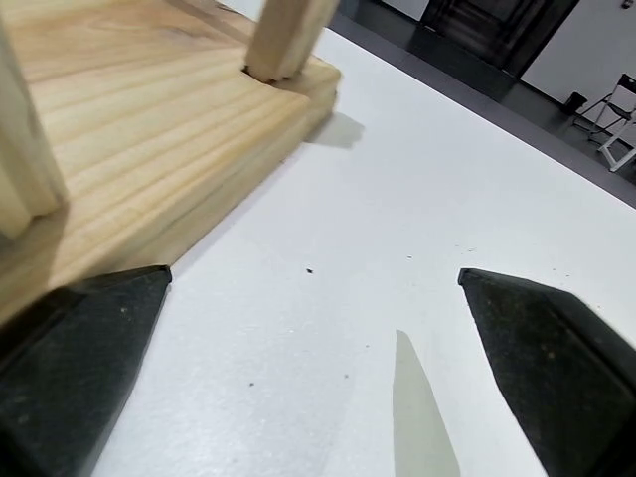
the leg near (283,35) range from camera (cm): 14.3
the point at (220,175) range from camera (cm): 10.7
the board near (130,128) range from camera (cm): 10.2
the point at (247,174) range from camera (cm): 12.7
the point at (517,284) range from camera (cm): 7.4
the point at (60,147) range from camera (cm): 8.8
